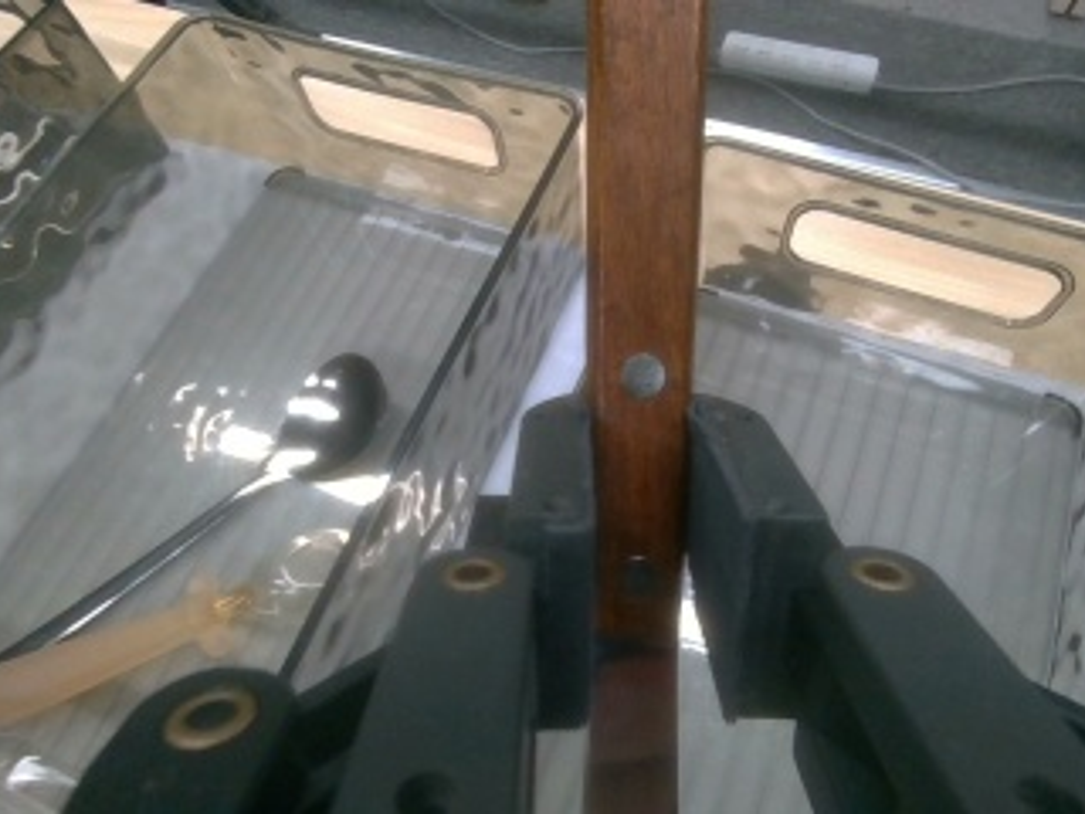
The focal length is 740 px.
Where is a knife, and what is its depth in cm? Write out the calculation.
Position in the image: (642, 256)
Edge pixels: (591, 407), (686, 407)
Size in the image = 686 - 591 = 95 px
Physical size ≈ 1.1 cm
Distance from the camera = focal length × physical size / size in the image = 740 × 1.1 / 95 = 8.6 cm
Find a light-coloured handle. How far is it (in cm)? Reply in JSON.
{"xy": [72, 666], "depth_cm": 22.3}
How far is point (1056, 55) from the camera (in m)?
1.230
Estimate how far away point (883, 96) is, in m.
1.213
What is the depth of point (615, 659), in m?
0.090
